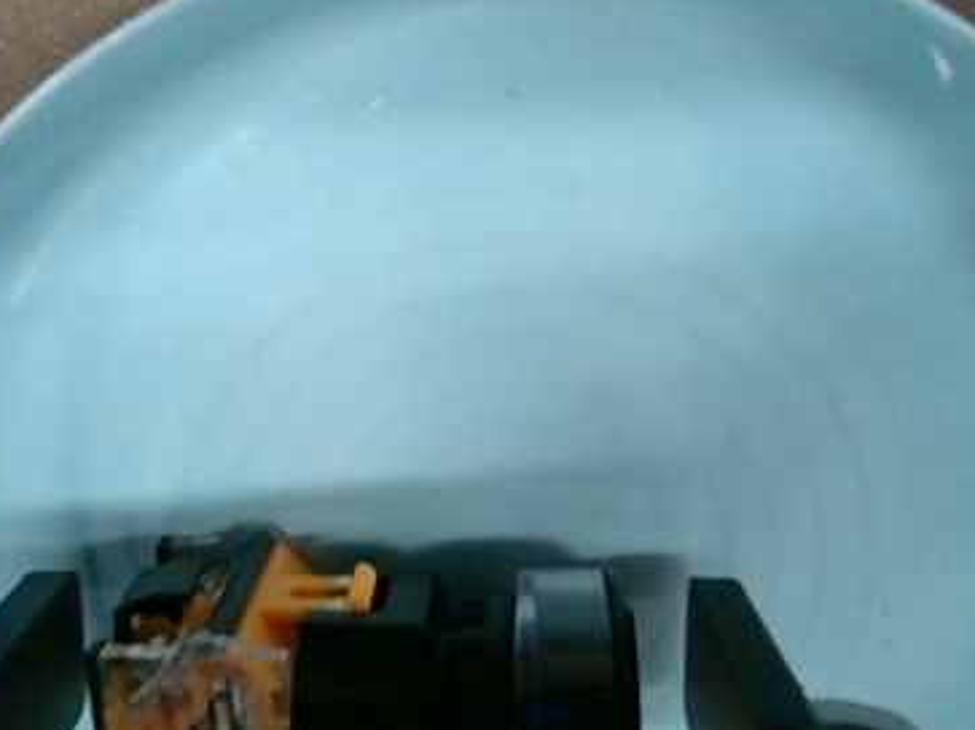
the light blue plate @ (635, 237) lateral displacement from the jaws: Right by 3 cm
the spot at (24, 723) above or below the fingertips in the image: Below
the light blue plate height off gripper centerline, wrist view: Up by 7 cm
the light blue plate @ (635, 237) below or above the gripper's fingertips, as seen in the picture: Above
